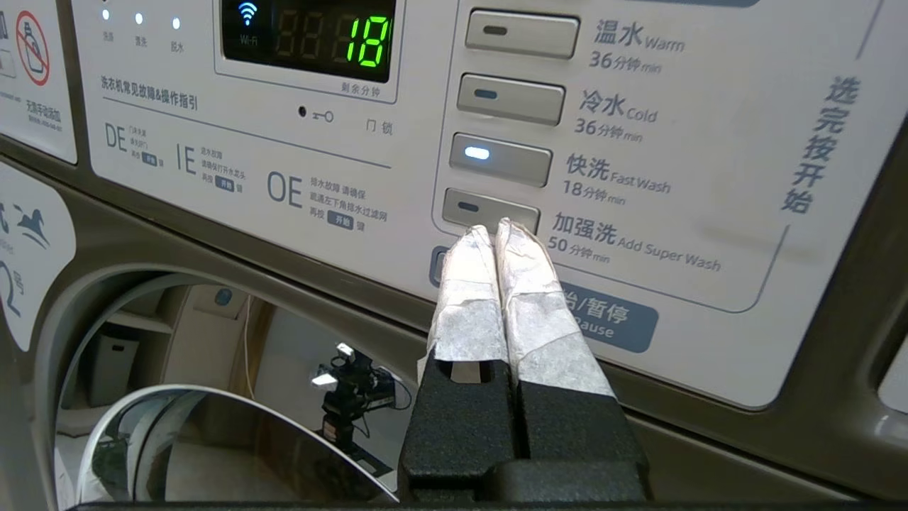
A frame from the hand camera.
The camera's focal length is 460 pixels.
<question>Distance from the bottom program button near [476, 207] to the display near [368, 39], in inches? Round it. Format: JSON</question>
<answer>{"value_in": 3}</answer>
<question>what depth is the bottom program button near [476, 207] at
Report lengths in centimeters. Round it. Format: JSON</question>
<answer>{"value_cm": 15}</answer>
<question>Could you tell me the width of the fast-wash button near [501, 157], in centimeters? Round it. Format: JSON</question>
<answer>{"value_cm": 1}</answer>
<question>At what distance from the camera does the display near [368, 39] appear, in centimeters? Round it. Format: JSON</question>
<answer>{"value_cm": 15}</answer>
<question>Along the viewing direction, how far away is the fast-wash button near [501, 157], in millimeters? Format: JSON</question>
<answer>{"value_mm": 146}</answer>
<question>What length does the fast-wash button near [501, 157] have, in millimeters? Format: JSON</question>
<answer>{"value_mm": 33}</answer>
